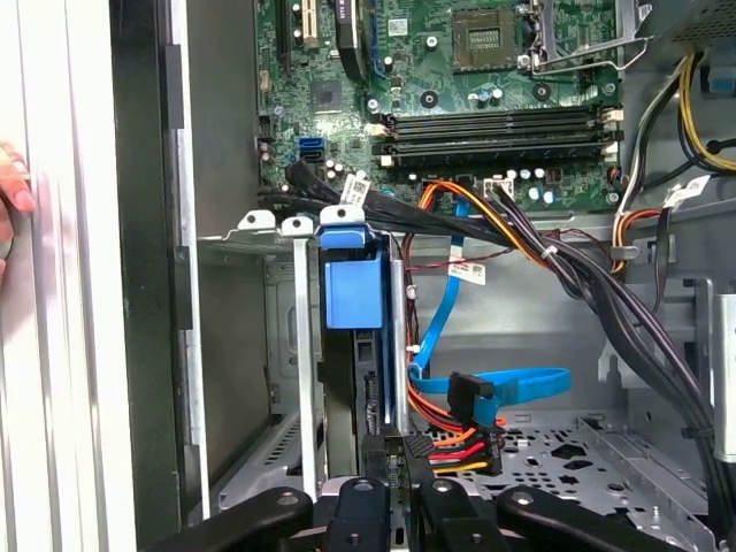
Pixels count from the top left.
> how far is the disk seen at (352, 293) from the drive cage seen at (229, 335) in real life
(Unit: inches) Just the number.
4.4
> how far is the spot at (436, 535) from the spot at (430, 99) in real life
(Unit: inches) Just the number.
11.1
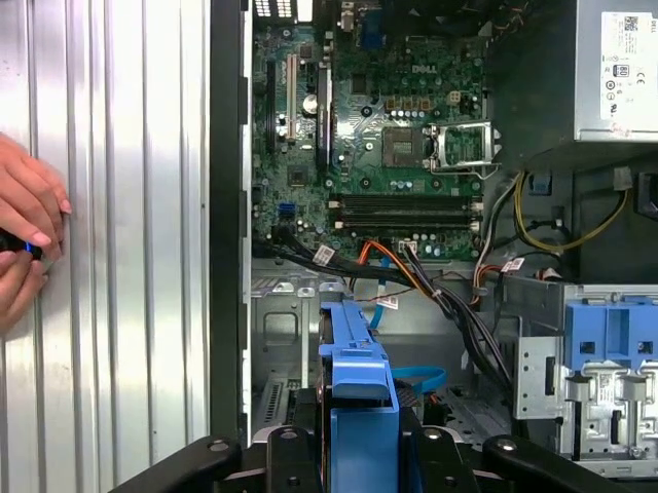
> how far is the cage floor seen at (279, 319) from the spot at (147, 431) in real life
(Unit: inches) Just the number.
7.5
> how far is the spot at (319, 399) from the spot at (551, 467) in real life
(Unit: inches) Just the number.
2.8
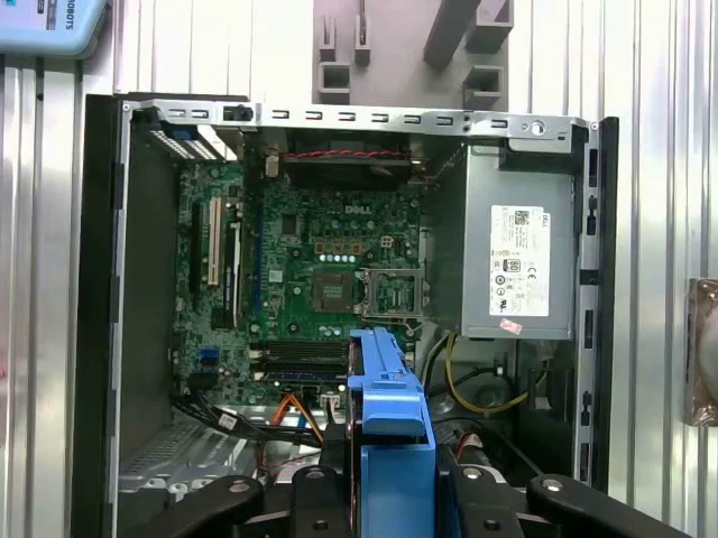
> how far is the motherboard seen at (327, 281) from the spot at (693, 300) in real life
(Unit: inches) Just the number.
15.6
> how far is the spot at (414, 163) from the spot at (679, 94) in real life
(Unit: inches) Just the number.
13.6
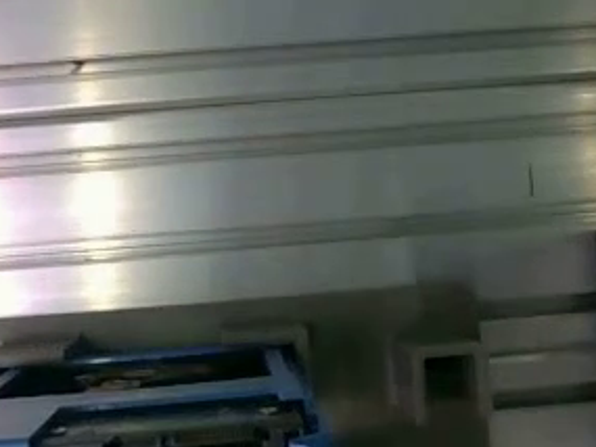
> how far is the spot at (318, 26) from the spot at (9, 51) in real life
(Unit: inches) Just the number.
5.4
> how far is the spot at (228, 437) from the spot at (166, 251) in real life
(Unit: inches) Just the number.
6.4
